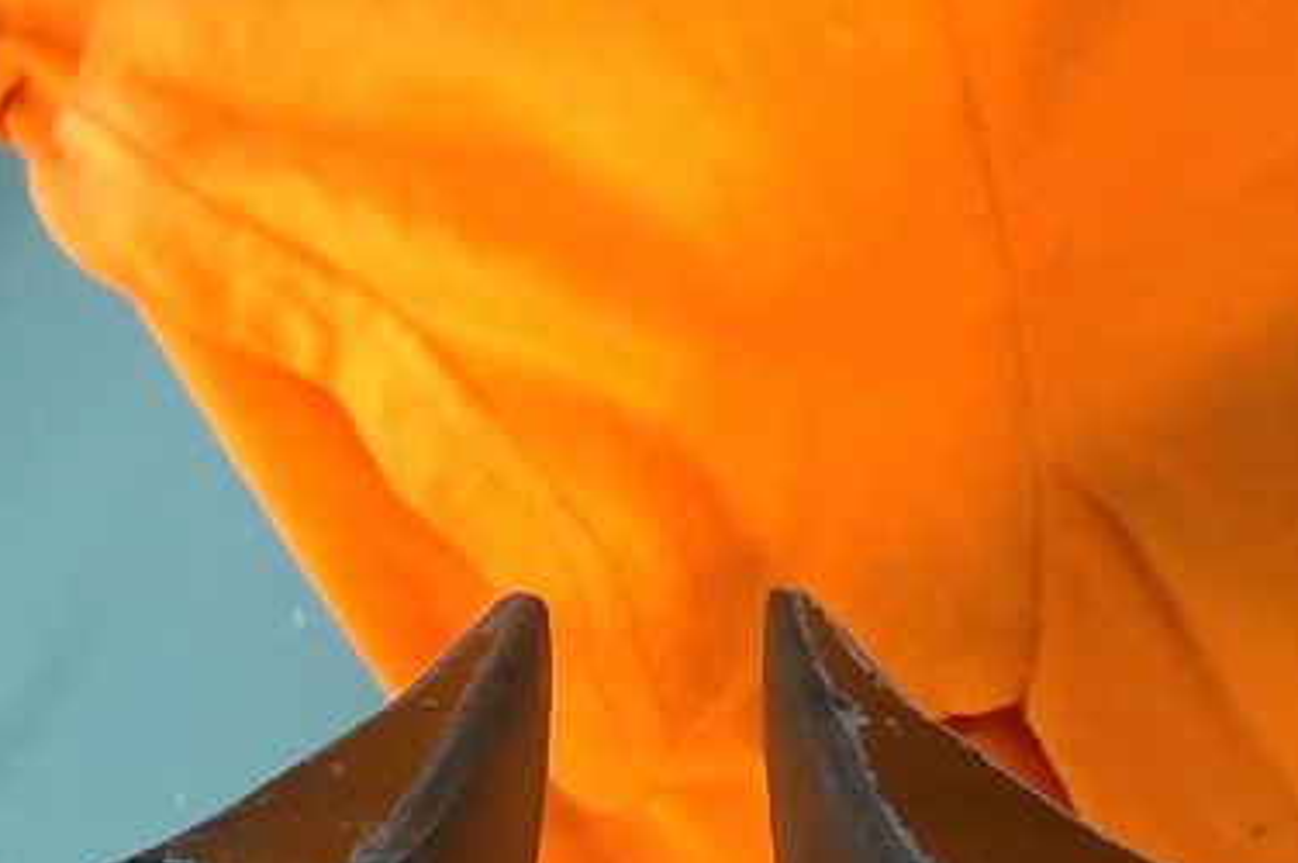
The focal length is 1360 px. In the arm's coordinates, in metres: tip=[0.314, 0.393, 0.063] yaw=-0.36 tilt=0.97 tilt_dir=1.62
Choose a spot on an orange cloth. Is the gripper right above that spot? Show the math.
Orange cloth: at (1082, 143)
Spot straight below the gripper: (781, 597)
Gap right in the picture: about 0.039 m
Gap up in the picture: about 0.055 m
Picture right, in the arm's axes = (cos(yaw), sin(yaw)) = (cos(-0.36), sin(-0.36)) = (0.936, -0.352)
Picture up, in the arm's axes = (-sin(yaw), cos(yaw)) = (0.352, 0.936)
Move = gap right * picture right + gap up * picture up = 0.039 * (0.936, -0.352) + 0.055 * (0.352, 0.936) = (0.056, 0.038) m
Target = tip + move = (0.314, 0.393) + (0.056, 0.038) = (0.370, 0.431) m
Distance to move = sqrt(0.056^2 + 0.038^2) = 0.068 m
Lined up (within 0.02 m)? 0.068 >= 0.02, so no
